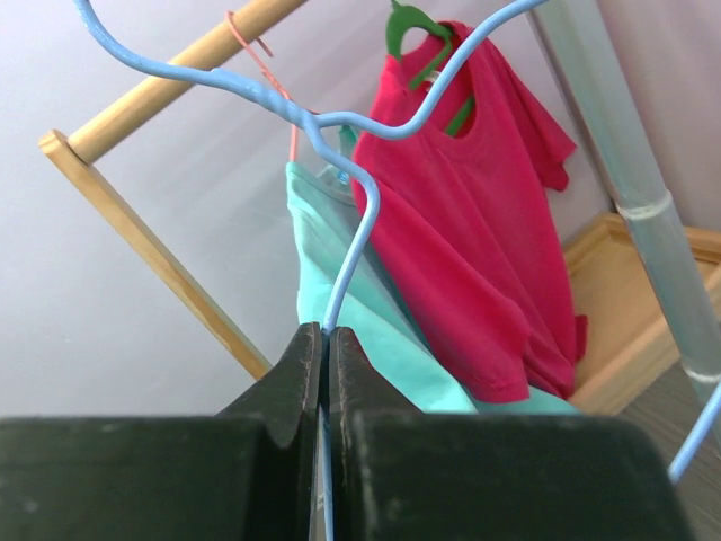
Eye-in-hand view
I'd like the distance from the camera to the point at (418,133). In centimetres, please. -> 44.0 centimetres.
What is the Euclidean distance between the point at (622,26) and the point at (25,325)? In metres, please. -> 0.804 metres.
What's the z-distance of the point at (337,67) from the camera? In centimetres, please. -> 60.6 centimetres.
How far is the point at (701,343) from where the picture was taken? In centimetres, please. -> 26.7 centimetres.
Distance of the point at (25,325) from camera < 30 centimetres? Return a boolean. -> False
